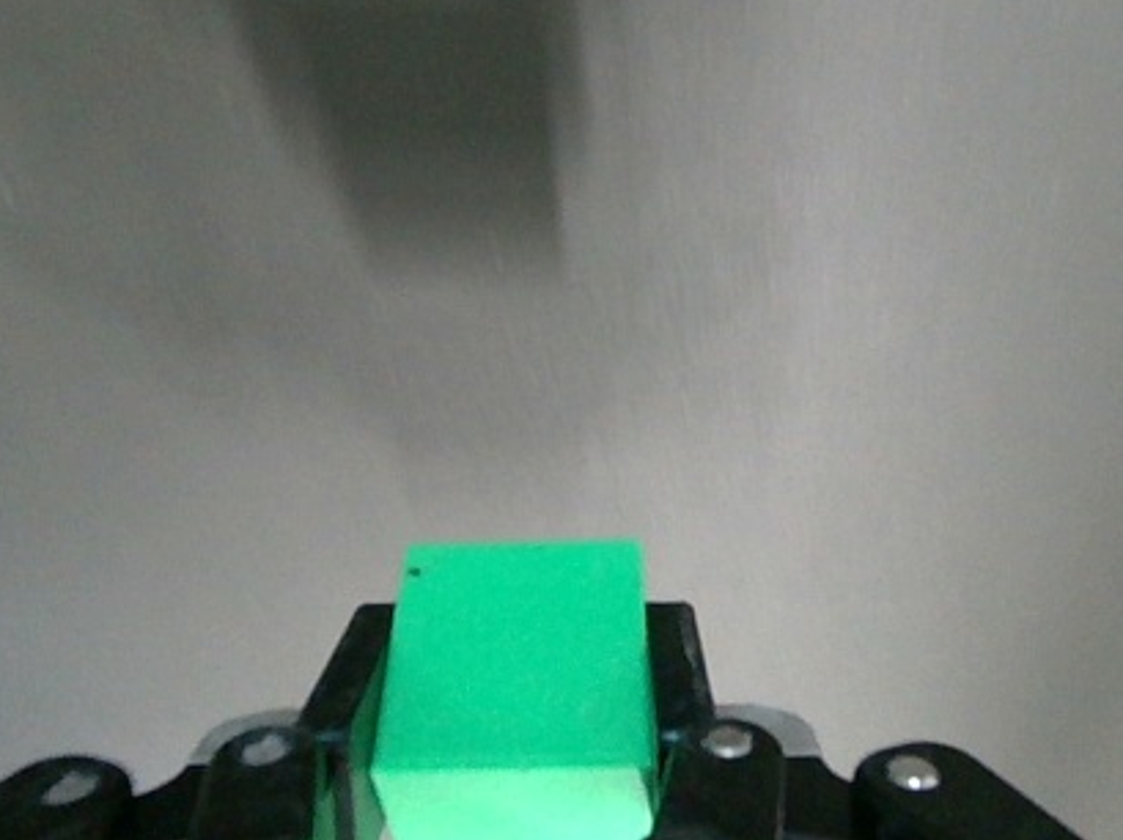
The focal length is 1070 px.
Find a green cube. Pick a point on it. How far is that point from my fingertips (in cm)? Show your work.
Where the fingertips would meet: pixel (526, 710), depth ≈ 16.4 cm
Green cube: pixel (514, 761), depth ≈ 12.8 cm
Ahead = object depth − fingertip depth = 12.8 − 16.4 = -3.6 cm
Right of the fingertips ≈ 0.1 cm
Down from the fingertips ≈ -0.8 cm
Distance = √(ahead² + right² + down²) = √((-3.6)² + 0.1² + (-0.8)²) = 3.7 cm
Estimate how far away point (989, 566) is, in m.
0.249
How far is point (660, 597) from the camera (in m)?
0.259
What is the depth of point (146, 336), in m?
0.211
